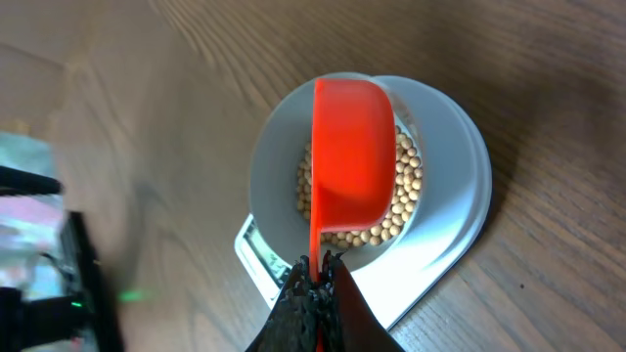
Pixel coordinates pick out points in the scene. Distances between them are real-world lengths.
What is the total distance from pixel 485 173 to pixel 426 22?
13.4 cm

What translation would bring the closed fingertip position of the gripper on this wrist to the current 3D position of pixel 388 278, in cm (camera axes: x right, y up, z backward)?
(5.0, -3.1, -10.7)

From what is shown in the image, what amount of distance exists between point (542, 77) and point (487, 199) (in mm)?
87

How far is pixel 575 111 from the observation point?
18.7 centimetres

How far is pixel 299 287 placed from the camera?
0.268ft

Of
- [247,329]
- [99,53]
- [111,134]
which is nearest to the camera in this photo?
[247,329]

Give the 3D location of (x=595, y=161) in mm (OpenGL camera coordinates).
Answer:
(162, 7, -179)

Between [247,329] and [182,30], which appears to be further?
[182,30]

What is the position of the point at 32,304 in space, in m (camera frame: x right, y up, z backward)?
(-0.384, -0.181, -0.436)

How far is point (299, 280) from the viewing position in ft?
0.282

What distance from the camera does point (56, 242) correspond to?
0.567 m

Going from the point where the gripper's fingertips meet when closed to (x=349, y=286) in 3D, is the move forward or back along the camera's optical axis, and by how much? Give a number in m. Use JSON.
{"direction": "back", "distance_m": 0.021}

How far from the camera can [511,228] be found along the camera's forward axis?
19.7 cm

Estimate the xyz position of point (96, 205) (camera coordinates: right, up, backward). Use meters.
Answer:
(-0.374, -0.055, -0.551)

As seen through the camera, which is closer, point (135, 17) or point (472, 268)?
point (472, 268)

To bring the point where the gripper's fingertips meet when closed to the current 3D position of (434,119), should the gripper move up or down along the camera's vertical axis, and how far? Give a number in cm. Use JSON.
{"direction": "up", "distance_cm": 6.8}

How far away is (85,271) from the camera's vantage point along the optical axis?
0.495 m

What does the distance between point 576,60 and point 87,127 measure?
75.4 cm

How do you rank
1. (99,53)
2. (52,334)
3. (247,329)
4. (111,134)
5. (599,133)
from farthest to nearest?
(99,53)
(111,134)
(52,334)
(247,329)
(599,133)

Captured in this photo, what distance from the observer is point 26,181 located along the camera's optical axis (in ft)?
0.587

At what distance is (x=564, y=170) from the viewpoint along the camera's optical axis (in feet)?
0.610

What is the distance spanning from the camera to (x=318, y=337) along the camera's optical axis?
6.3 cm

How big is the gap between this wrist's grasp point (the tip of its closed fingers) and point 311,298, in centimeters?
1.9

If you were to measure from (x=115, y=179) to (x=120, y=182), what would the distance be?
22mm

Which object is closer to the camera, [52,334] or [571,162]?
[571,162]

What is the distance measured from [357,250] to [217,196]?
21.2cm

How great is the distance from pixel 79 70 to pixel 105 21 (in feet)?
0.437
